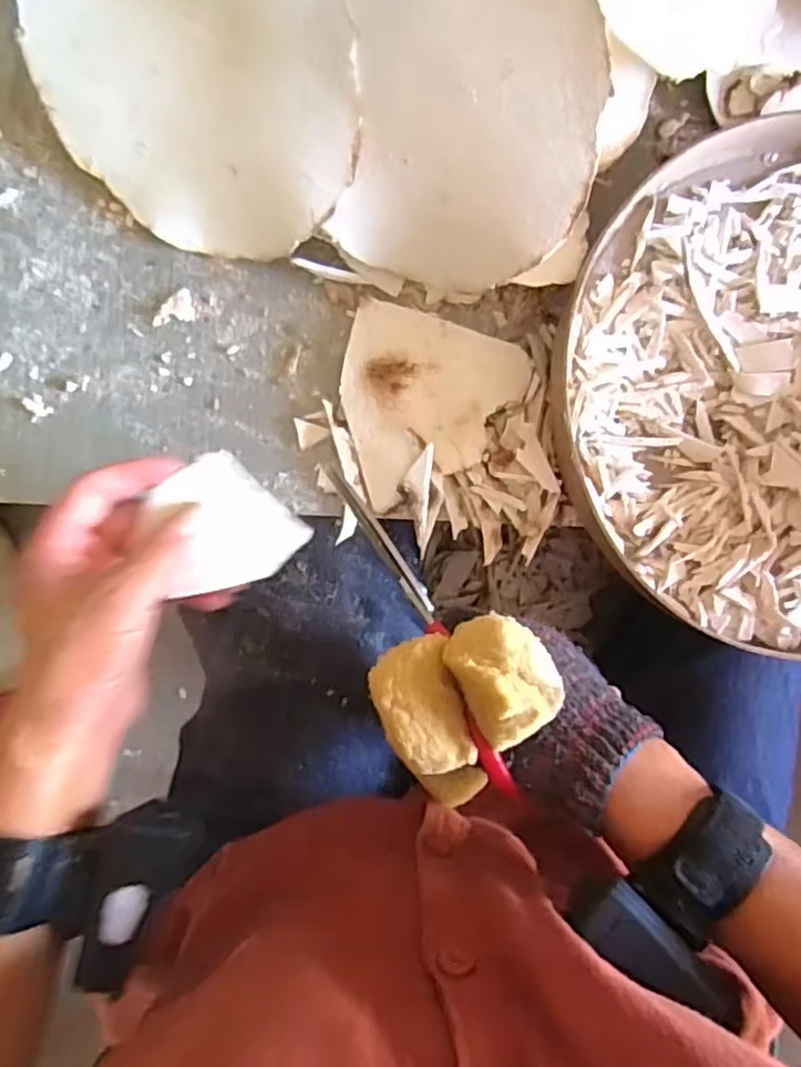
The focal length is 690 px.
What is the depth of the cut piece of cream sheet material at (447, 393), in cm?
40.7
